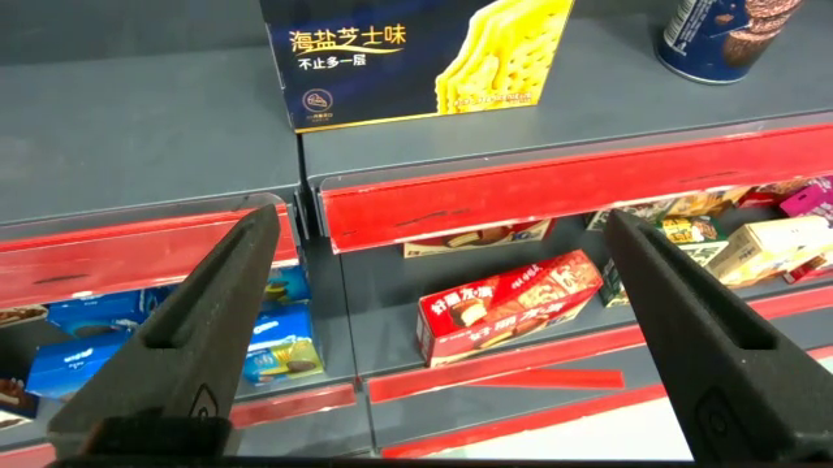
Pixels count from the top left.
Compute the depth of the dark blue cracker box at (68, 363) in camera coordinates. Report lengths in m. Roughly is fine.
The range from the camera to the dark blue cracker box at (68, 363) is 0.42 m.
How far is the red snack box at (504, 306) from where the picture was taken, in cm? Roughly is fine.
In this image, the depth of the red snack box at (504, 306) is roughly 48 cm.
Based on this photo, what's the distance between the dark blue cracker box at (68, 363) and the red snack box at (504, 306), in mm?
Straight-line distance, the dark blue cracker box at (68, 363) to the red snack box at (504, 306): 453 mm.
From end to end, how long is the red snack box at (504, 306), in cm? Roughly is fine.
Measured end to end, the red snack box at (504, 306) is approximately 23 cm.
